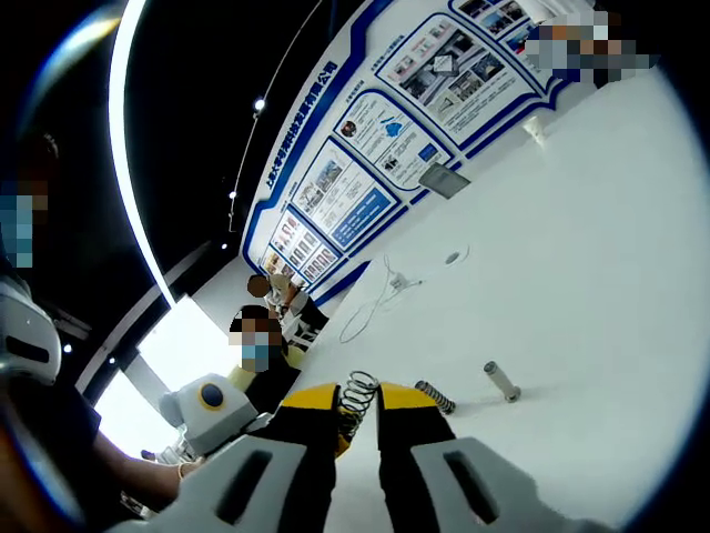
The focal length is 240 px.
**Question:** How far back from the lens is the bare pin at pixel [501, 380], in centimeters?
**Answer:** 15.2 cm

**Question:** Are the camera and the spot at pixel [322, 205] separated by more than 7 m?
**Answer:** No

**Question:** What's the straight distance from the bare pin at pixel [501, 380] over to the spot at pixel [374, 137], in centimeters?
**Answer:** 234.4 cm

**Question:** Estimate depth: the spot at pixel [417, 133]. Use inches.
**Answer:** 71.1 in

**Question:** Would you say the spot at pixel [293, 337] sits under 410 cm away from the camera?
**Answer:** Yes

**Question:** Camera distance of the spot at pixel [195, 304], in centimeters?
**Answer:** 379.2 cm

